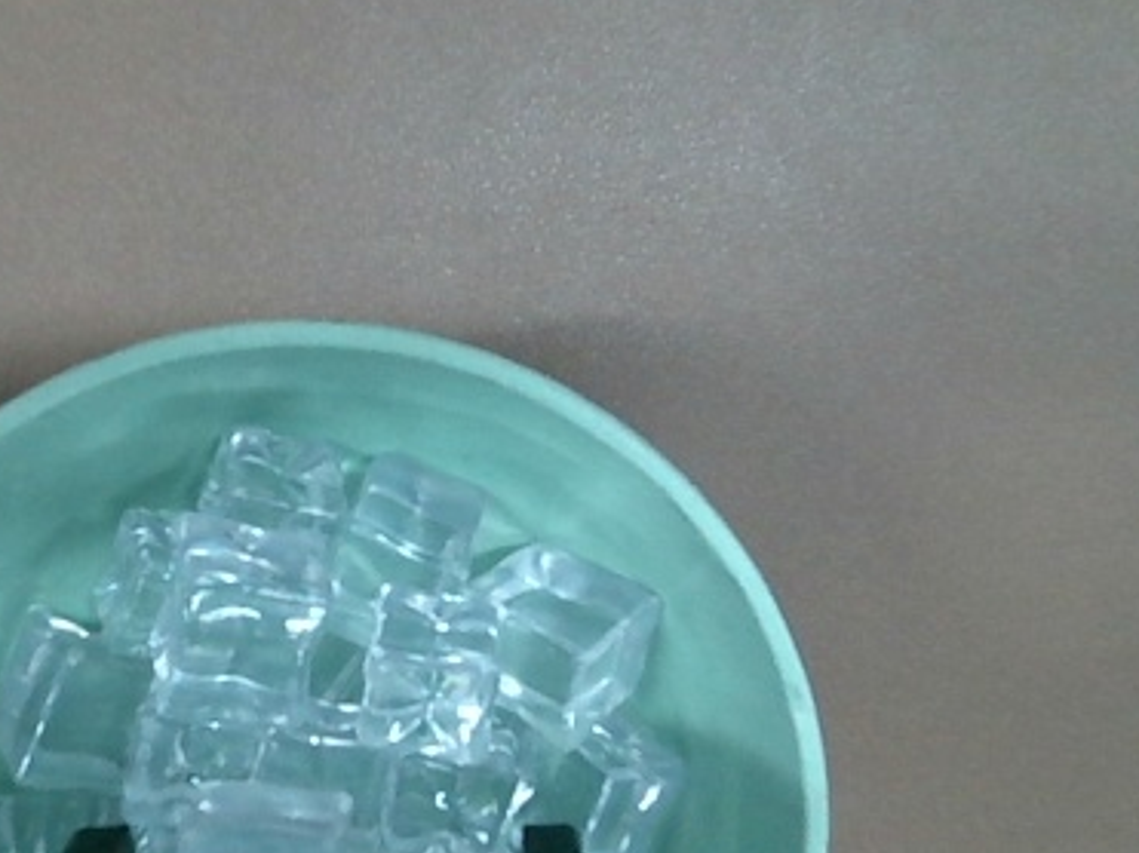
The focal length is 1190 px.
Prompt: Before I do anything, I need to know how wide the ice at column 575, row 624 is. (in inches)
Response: Around 0.9 inches, I'd say.

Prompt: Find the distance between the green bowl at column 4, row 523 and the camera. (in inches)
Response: About 6.6 inches from the camera.

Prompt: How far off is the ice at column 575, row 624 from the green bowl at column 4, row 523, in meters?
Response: approx 0.085 meters

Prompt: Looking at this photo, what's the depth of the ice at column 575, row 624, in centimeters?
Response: Maybe 18.0 centimeters.

